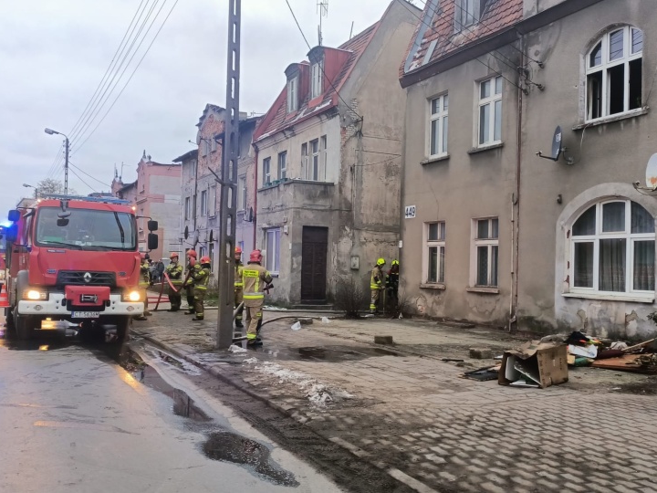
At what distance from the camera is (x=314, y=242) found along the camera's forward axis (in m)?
22.2

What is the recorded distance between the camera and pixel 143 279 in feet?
51.1

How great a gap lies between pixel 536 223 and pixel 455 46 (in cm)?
526

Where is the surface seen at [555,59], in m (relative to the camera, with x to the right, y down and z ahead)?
(4.55, -3.74, 12.44)

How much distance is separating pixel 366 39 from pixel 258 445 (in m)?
20.4

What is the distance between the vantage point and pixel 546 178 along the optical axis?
1259 centimetres

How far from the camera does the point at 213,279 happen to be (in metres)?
29.6

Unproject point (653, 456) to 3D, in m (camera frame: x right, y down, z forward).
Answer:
(2.69, 1.74, 5.13)

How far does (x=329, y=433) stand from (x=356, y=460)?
2.54ft

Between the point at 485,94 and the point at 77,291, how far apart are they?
9.94 metres

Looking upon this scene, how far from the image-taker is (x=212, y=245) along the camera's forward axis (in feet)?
107

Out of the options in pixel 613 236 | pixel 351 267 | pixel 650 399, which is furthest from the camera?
pixel 351 267

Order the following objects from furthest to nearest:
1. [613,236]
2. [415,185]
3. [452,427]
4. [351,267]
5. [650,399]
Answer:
[351,267] → [415,185] → [613,236] → [650,399] → [452,427]

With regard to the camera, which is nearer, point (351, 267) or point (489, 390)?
point (489, 390)

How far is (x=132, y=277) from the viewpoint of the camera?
479 inches

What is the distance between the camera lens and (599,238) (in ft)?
37.6

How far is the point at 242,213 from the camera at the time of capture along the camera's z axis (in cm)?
2872

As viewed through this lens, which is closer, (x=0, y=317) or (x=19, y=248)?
(x=19, y=248)

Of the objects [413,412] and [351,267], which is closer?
[413,412]

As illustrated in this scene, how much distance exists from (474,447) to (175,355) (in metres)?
6.79

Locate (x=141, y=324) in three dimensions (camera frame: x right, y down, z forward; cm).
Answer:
(-462, 193, 1546)

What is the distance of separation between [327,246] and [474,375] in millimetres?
14086

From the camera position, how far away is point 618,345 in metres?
10.0
